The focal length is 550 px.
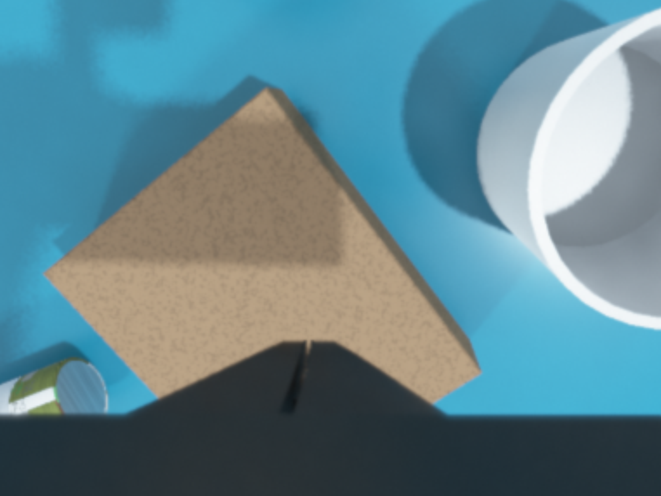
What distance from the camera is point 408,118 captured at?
0.716 ft

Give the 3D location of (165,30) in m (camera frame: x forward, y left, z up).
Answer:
(0.218, 0.063, 0.084)

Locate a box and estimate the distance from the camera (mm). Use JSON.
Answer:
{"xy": [259, 264], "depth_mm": 205}

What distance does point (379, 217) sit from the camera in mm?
229

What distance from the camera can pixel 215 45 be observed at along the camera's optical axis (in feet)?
0.716

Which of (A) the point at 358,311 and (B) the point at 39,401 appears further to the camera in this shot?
(B) the point at 39,401

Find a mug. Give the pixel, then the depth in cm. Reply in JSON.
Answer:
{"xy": [658, 163], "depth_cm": 21.0}

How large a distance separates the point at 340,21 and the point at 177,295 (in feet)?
0.395

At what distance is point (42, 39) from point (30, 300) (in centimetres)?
11.2

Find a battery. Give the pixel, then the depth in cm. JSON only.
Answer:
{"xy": [44, 392], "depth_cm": 23.0}

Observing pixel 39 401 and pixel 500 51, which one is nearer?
pixel 500 51

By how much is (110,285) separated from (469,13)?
169 millimetres

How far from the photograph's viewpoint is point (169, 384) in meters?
0.221

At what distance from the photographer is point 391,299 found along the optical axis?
0.667ft

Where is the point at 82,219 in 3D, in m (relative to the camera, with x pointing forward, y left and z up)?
(0.241, 0.106, 0.012)

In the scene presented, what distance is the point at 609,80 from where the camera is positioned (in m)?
0.204

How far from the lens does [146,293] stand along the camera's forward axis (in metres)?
0.212

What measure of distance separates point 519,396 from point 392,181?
11.3 centimetres

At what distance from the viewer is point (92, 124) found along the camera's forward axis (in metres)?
0.230

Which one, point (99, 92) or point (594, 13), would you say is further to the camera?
point (99, 92)
